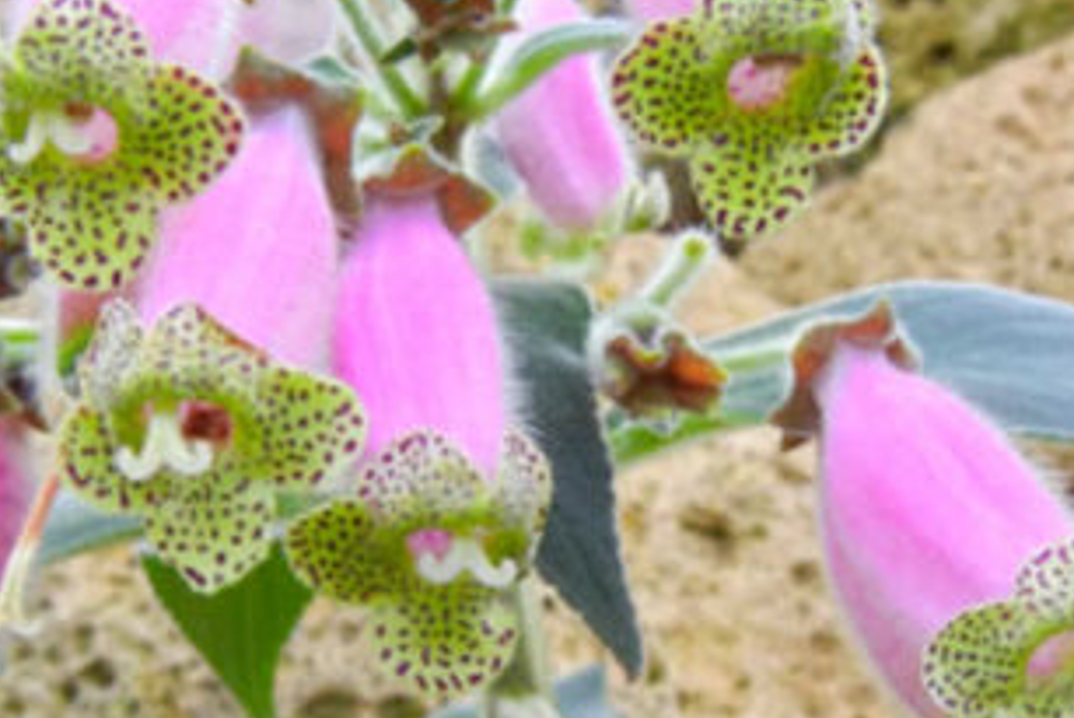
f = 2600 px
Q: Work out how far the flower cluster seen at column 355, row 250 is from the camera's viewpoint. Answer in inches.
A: 7.4in.
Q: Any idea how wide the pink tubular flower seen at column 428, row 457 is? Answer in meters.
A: It's about 0.017m across.
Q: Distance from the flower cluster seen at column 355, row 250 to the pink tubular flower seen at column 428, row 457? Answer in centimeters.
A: Straight line: 2.3cm.
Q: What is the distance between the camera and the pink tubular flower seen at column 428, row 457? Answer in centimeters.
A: Its depth is about 17.1cm.
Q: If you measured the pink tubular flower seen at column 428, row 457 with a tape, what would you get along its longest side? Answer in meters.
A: 0.034m.
